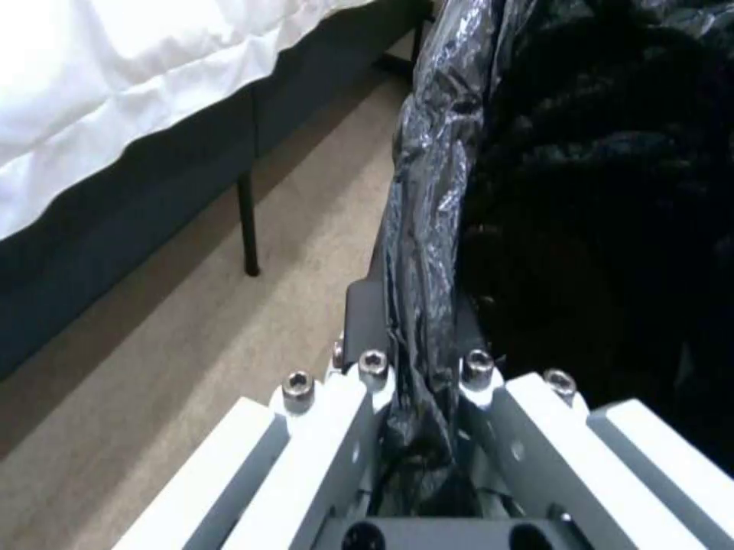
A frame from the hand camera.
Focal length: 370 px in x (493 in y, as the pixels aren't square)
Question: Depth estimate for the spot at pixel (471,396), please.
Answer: It's roughly 3.5 in from the lens.

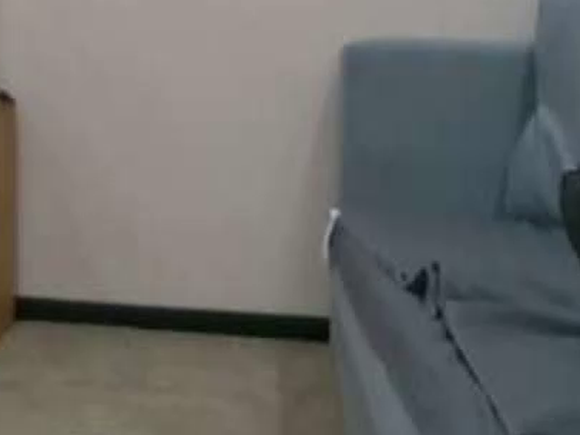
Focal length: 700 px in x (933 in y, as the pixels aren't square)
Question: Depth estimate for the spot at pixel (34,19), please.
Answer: It's roughly 68.4 in from the lens.

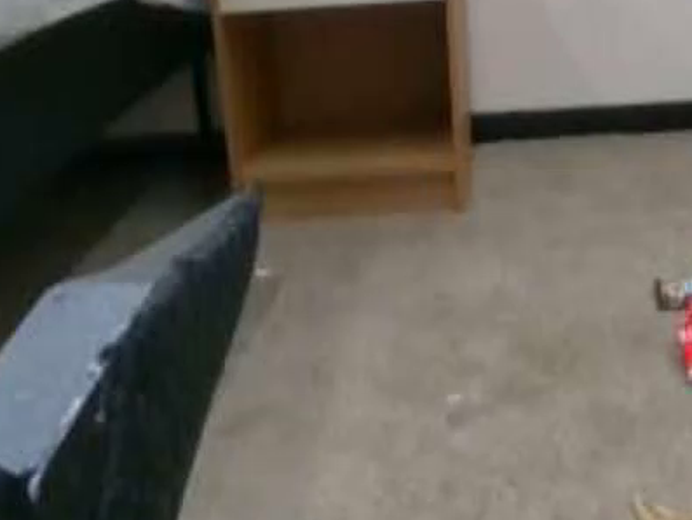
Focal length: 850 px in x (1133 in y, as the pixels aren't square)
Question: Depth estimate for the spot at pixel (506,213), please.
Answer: It's roughly 56.8 in from the lens.

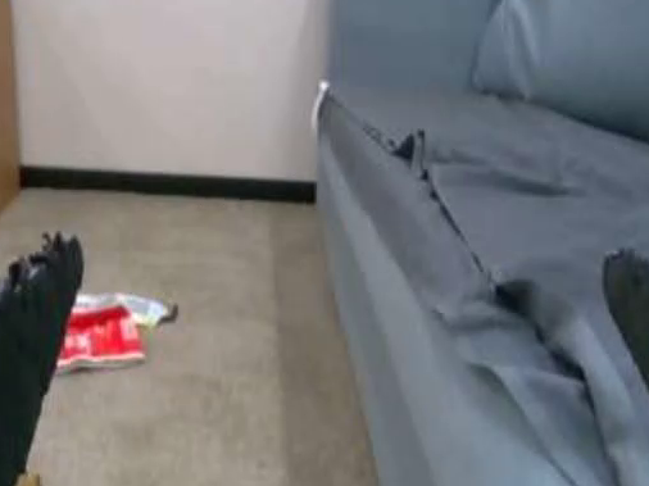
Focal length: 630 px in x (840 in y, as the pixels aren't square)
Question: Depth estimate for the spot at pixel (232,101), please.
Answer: It's roughly 68.5 in from the lens.

